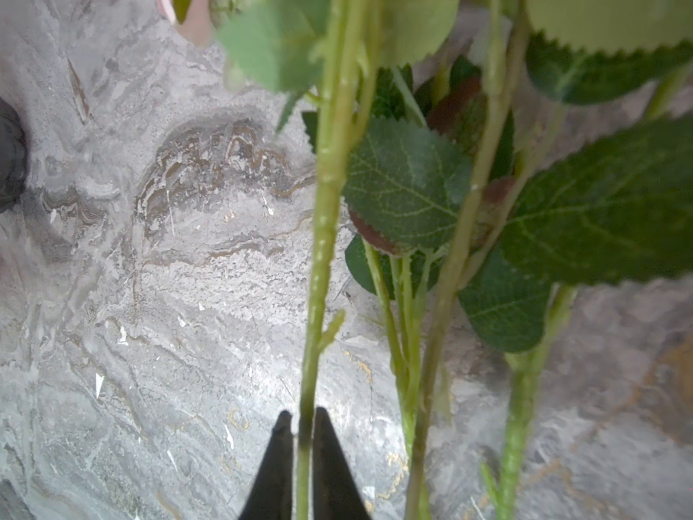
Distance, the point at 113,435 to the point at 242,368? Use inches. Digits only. 5.5
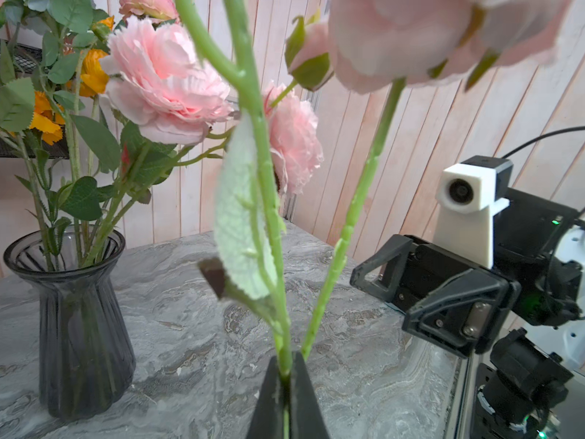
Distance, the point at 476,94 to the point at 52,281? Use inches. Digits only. 34.7
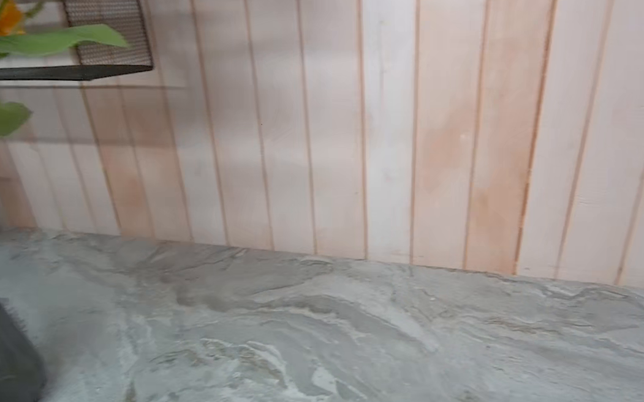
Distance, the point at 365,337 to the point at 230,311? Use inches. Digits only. 6.8
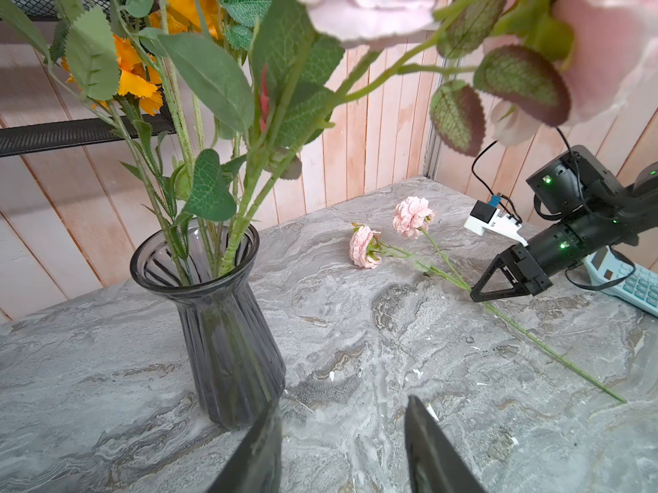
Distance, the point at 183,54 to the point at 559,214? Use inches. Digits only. 17.5
